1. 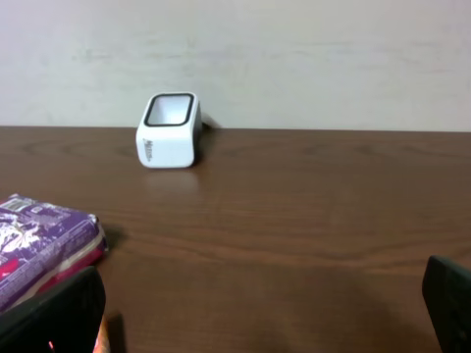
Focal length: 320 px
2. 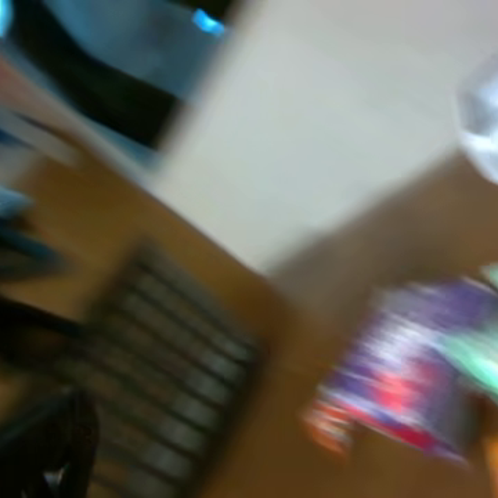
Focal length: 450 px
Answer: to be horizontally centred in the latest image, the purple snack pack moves left.
